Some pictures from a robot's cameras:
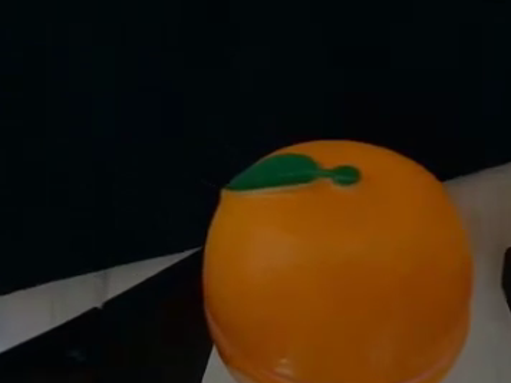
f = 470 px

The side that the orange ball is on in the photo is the right.
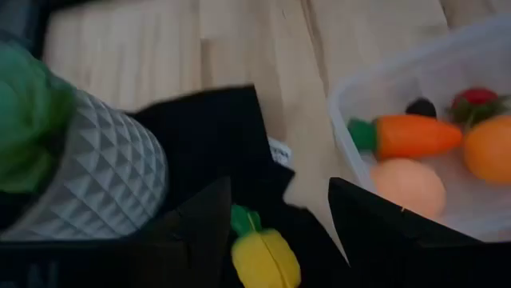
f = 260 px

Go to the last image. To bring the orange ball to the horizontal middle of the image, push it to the left.
